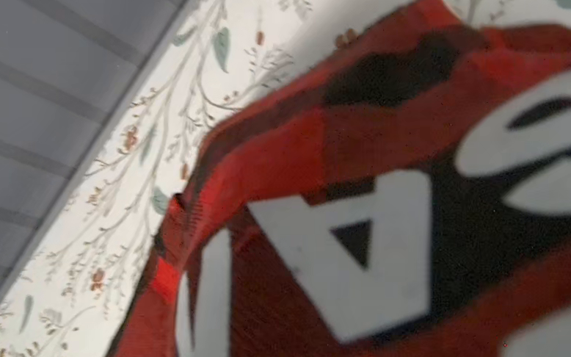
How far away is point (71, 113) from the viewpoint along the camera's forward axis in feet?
1.262

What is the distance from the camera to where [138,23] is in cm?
37.3

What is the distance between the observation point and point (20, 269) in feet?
1.271

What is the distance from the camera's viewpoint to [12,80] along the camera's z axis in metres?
0.346

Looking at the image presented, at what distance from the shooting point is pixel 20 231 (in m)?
0.419

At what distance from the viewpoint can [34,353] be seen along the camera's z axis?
1.125ft

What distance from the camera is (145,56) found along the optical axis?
39.1 centimetres

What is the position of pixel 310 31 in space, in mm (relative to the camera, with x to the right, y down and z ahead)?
(12, -74, 264)

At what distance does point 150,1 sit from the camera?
14.50 inches

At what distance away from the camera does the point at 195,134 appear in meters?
0.299
